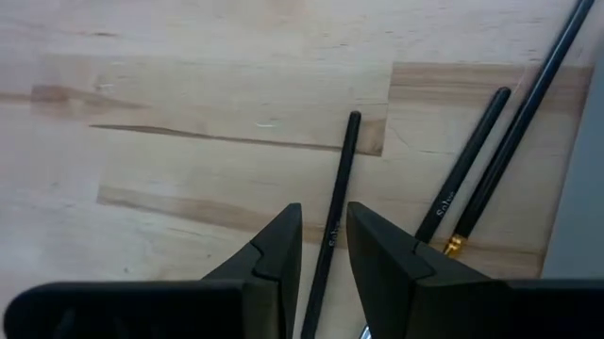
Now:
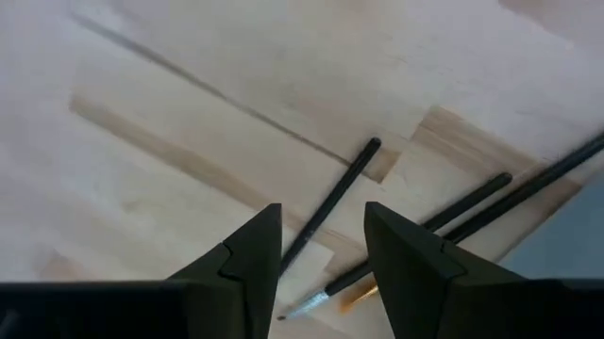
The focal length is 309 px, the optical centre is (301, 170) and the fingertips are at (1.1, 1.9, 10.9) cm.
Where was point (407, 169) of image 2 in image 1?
[400, 131]
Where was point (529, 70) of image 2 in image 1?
out of view
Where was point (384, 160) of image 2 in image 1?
[374, 131]
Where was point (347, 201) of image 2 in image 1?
[357, 188]
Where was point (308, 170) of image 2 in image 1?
[306, 172]
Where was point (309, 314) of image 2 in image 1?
out of view
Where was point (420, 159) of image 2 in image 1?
[408, 116]
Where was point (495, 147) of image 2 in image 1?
[476, 71]
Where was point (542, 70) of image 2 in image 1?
out of view
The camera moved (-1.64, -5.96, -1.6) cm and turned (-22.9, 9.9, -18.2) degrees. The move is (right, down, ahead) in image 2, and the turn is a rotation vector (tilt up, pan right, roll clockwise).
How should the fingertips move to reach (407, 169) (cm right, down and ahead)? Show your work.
Same point in image 1: (400, 131)
Lens distortion: small
With the camera's turn undone = (400, 131) rotated by (22.9, -9.9, 18.2) degrees = (380, 27)
Disparity in y = 27 - 169 = -142 px
Pixels from centre = 27 - 170 = -143 px
Depth = (focal length · move down - pixels from centre · move ahead) / disparity = (309 · (-5.96) - (-143) · (-1.6)) / (-142) = (-1841.64 - 228.8) / (-142) = -2070.44 / (-142) = 14.6 cm
Right of the camera = (x - centre x) · depth / focal length = (407 - 301) · 14.6 / 309 = 5.0 cm
Down from the camera = (y - centre y) · depth / focal length = (169 - 170) · 14.6 / 309 = 0.0 cm
From the fingertips = (right, down, depth) - fingertips = (5.0, 0.0, 14.6) - (1.1, 1.9, 10.9) = (3.9, -1.9, 3.7) cm
Between the fingers? no
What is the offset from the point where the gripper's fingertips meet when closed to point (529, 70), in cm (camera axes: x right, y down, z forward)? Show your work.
Same point in image 1: out of view, so can't triangulate
Depth by eye ≈ 12.7 cm
Right of the camera ≈ 9.5 cm
Down from the camera ≈ -4.2 cm
From the fingertips = (right, down, depth) - fingertips = (9.5, -4.2, 12.7) - (1.1, 1.9, 10.9) = (8.4, -6.1, 1.8) cm
Between the fingers? no
